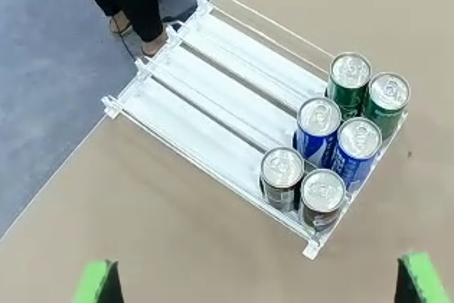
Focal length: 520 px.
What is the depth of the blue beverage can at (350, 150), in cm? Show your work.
True size ~ 4.3 cm
Opposite edges: (338, 145), (372, 161)
Size in pixels = sqrt((372 - 338)**2 + (161 - 145)**2) = 38 px
Depth = focal length * true size / size in pixels = 520 * 4.3 / 38 = 58.8 cm
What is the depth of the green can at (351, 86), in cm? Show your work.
True size ~ 4.6 cm
Opposite edges: (329, 80), (365, 90)
Size in pixels = sqrt((365 - 329)**2 + (90 - 80)**2) = 37 px
Depth = focal length * true size / size in pixels = 520 * 4.6 / 37 = 64.6 cm
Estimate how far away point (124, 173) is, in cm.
73.0
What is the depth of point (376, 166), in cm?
72.3
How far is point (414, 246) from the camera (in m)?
0.671
